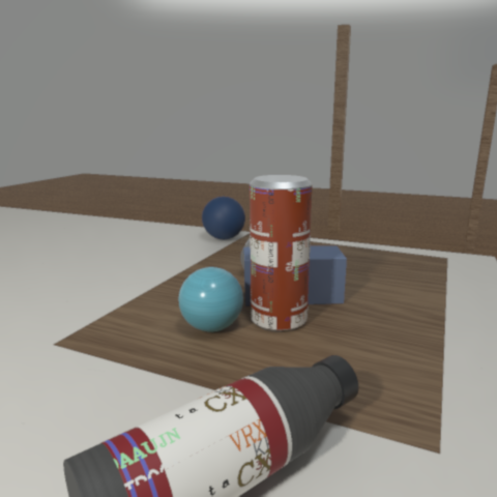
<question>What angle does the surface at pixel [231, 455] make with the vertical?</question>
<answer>32 degrees</answer>
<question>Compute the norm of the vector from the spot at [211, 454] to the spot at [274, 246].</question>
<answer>18.6 cm</answer>
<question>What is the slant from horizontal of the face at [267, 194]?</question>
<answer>90 degrees</answer>
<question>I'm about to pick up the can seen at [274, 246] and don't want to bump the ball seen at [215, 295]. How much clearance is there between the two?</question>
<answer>0.8 cm</answer>
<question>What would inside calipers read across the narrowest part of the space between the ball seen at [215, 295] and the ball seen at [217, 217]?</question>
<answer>22.4 cm</answer>
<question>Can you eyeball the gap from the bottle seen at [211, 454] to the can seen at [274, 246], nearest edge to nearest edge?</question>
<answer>9.0 cm</answer>
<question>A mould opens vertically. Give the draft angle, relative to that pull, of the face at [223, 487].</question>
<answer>5 degrees</answer>
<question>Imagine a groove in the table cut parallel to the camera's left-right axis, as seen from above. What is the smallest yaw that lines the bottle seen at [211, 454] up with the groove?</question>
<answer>36 degrees</answer>
